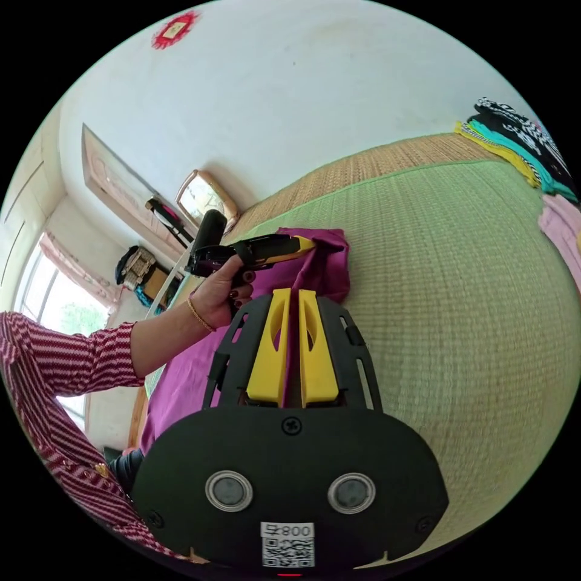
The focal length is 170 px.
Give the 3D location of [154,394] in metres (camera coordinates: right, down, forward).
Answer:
(-0.467, 0.334, 0.392)

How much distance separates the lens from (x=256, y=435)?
1.61 inches

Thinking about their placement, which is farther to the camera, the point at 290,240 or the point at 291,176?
the point at 291,176

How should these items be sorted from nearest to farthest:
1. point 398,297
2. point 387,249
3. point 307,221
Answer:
point 398,297 < point 387,249 < point 307,221

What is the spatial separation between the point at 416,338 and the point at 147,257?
256.0 cm

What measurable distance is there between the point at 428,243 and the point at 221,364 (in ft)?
0.903

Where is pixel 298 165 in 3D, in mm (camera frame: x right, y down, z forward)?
(24, -556, 597)

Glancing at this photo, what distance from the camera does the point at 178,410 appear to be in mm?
286

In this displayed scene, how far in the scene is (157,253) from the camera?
5.505 feet

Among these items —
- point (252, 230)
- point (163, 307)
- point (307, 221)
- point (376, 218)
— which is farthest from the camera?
point (163, 307)

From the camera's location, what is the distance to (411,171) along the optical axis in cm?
27.6

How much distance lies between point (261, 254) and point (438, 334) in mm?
219

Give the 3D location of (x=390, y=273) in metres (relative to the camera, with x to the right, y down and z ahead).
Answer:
(0.133, -0.030, 0.205)

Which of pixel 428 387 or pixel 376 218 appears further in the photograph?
pixel 376 218

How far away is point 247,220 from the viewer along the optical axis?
73.2 centimetres

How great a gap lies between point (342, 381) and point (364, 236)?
0.267m

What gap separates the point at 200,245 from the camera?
21.9 cm

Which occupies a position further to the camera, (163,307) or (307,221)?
(163,307)

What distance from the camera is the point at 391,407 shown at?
0.412ft

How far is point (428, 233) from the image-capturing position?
0.193 meters

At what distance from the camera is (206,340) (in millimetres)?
387

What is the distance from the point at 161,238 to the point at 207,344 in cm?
190.8

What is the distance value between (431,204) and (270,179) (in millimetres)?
707
